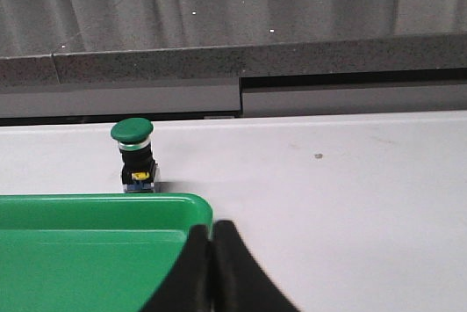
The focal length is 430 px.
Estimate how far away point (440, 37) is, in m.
0.471
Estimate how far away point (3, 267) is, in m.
0.361
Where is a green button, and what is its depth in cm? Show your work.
Position in the image: (132, 130)
Edges: (111, 134), (153, 126)
Size in the image = √((153 − 111)² + (134 − 126)²) = 43 px
Actual size ≈ 3.8 cm
Distance = focal length × actual size / size in the image = 430 × 3.8 / 43 = 38.0 cm
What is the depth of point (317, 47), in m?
0.490
